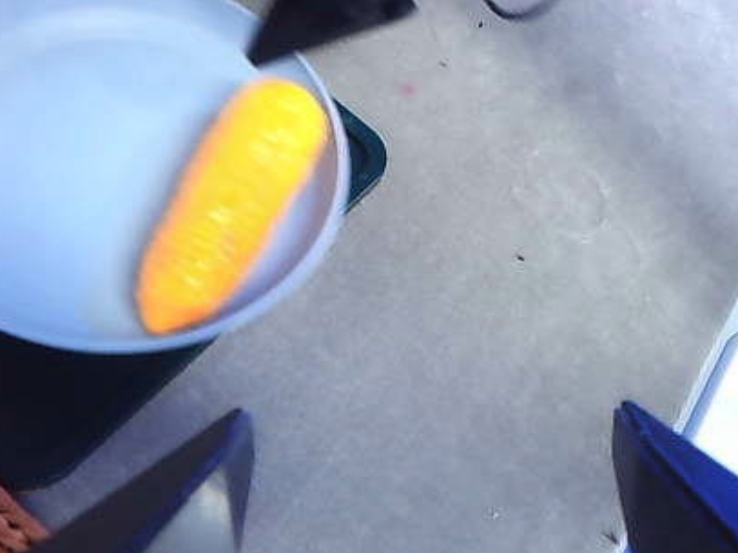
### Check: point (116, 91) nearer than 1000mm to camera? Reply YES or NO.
YES

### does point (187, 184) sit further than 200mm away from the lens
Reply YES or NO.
YES

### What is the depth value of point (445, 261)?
478mm.

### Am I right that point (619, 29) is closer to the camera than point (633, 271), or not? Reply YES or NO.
NO

